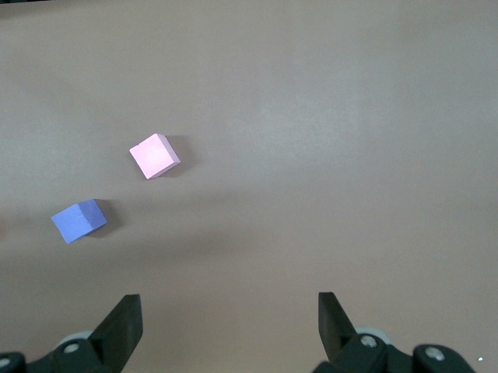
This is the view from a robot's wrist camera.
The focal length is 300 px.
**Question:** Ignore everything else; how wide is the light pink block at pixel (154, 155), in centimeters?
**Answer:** 6.8 centimeters

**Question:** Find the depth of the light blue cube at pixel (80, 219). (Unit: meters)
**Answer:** 0.558 meters

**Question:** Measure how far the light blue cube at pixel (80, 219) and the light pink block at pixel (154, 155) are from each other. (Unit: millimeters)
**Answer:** 184 millimeters

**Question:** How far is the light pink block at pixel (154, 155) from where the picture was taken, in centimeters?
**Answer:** 55.2 centimeters

